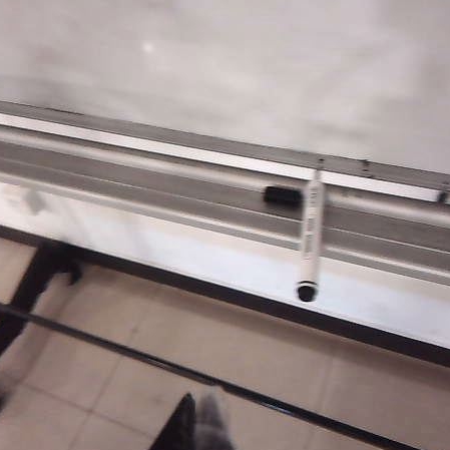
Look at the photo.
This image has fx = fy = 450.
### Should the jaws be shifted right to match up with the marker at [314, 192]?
Yes

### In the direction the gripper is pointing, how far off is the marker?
The marker lies ahead of the gripper tips, along the gripper axis, by 28.0 centimeters.

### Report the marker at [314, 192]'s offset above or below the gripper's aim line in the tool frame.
The TCP, moving up or down in the gripper's own frame to center on the marker at [314, 192], needs to go 4.3 centimeters down.

